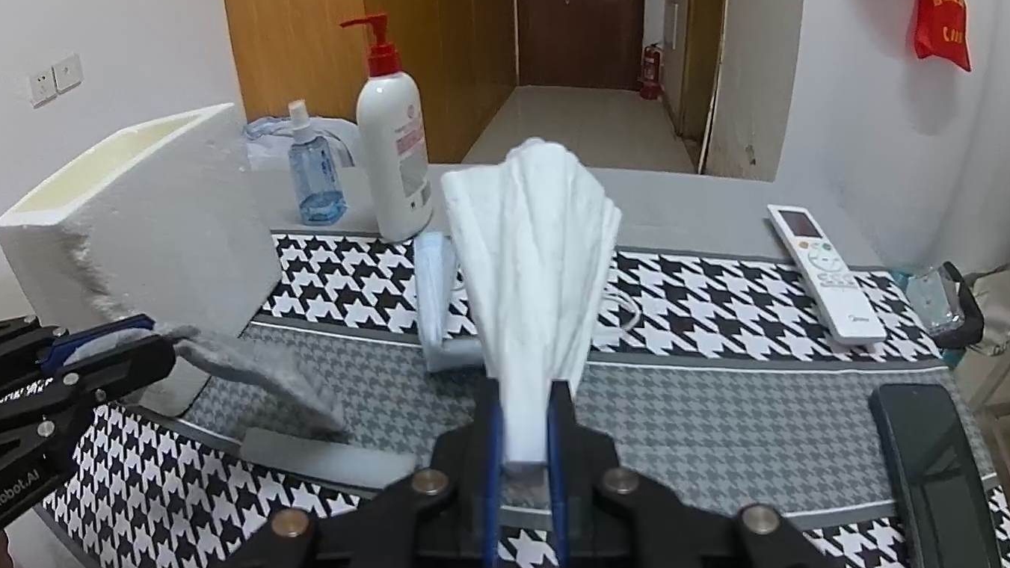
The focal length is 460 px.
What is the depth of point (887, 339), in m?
0.28
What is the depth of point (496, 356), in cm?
12.3
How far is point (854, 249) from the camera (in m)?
0.38
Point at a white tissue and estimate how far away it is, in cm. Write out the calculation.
Location: (536, 223)
Opposite edges: (473, 316), (604, 285)
Apparent span = sqrt((604 - 473)**2 + (316 - 285)**2) = 135 px
Real span ~ 4.3 cm
Depth = focal length * real span / apparent span = 460 * 4.3 / 135 = 14.7 cm
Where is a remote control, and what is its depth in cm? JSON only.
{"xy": [843, 303], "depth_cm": 28.8}
